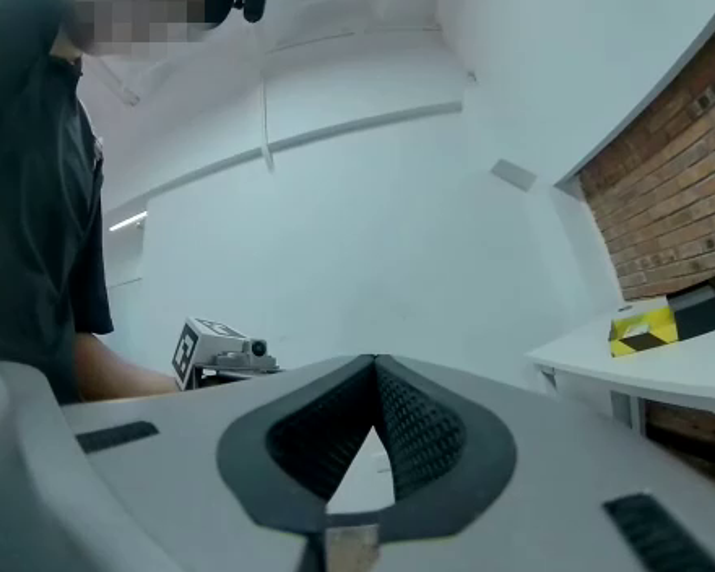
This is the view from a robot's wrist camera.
Compared with the spot at [338, 255], is the spot at [231, 364] farther from the camera? (yes/no) Answer: No.
Compared with the spot at [467, 90], is the spot at [444, 389] farther from the camera? (yes/no) Answer: No.
Measure the straight-line distance from the spot at [467, 90] to the spot at [333, 213]. (Unit: millimetres) Answer: 1138 mm.
How far away does the spot at [333, 213] sit from the point where this was shot in millimetres? Answer: 1270 mm.
Give me the depth of the spot at [483, 249]. (Unit: millimetres) Answer: 1133 mm.
